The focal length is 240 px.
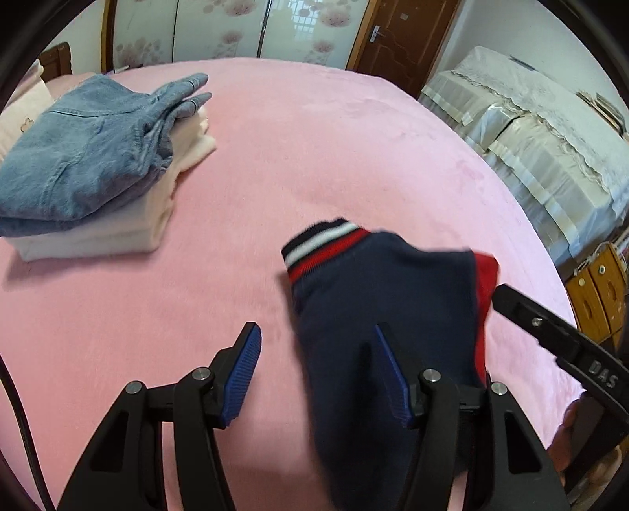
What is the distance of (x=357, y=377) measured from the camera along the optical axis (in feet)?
0.429

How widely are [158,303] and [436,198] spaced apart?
0.400m

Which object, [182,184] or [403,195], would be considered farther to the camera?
[403,195]

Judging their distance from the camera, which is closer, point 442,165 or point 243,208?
point 243,208

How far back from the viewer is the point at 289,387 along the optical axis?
0.158 metres

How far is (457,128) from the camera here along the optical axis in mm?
1084

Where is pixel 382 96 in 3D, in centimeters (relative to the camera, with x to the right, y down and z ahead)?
(26.0, -64.2, 71.9)

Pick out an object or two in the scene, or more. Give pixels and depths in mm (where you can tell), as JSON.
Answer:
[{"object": "navy-and-red garment", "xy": [377, 314], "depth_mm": 142}, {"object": "folded cream garment", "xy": [117, 228], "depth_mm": 167}, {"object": "pink bed", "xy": [314, 157], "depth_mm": 335}, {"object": "door", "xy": [397, 35]}]

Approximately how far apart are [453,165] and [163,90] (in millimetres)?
571

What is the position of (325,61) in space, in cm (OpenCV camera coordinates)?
(9.4, -158.2, 136.3)

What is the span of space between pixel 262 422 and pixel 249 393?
0.023 meters

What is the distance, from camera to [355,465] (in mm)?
110

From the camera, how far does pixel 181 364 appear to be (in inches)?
5.84

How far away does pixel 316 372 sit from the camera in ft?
0.484

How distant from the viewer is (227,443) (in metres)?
0.123

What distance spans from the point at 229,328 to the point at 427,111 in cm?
103.8

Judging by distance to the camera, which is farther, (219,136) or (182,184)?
(219,136)

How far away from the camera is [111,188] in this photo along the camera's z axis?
12.7 centimetres
